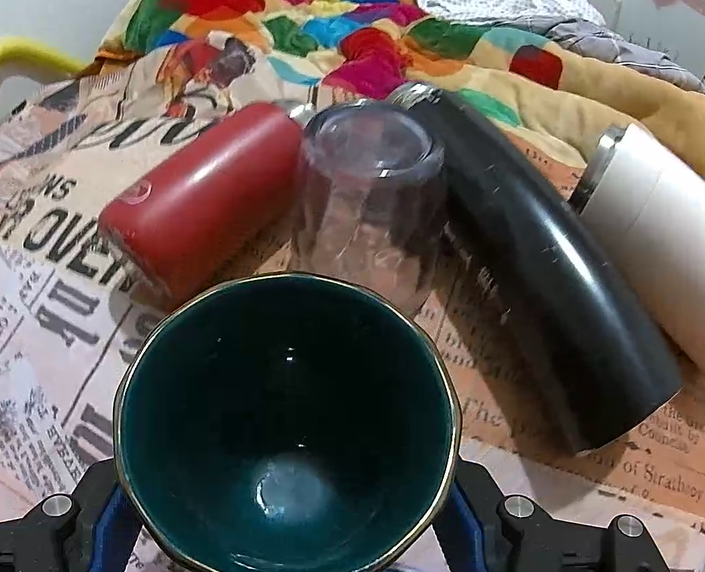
- more distant of the spot at [203, 437] / the spot at [474, 300]: spot at [474, 300]
- distance camera to the spot at [238, 503] (centimeters): 10.8
- the spot at [203, 316] or the spot at [103, 361] in front: spot at [203, 316]
- depth to the spot at [603, 285] (centimeters): 13.9
- distance camera to the spot at [35, 482] (centimeters): 13.7
- range the spot at [203, 316] to the spot at [474, 300] (centimeters): 14.6
